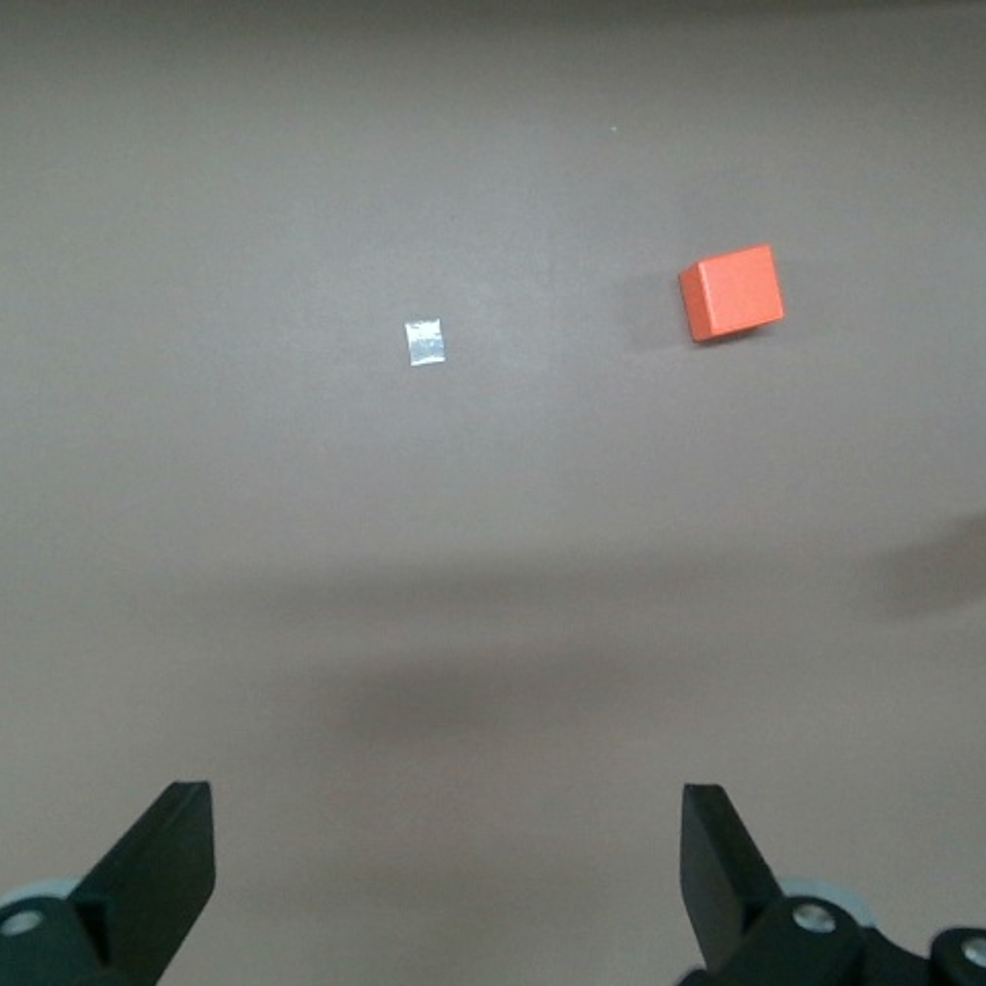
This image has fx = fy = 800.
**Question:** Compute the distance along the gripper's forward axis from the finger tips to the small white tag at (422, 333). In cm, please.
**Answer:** about 41.1 centimeters

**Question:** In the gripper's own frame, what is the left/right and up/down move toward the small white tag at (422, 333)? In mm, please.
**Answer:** left 45 millimeters; up 145 millimeters

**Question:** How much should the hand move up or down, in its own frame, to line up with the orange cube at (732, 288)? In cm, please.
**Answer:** up 16.9 centimeters

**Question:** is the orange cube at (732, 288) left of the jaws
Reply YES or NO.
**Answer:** NO

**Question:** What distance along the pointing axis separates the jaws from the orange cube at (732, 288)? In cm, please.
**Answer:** about 36.8 centimeters

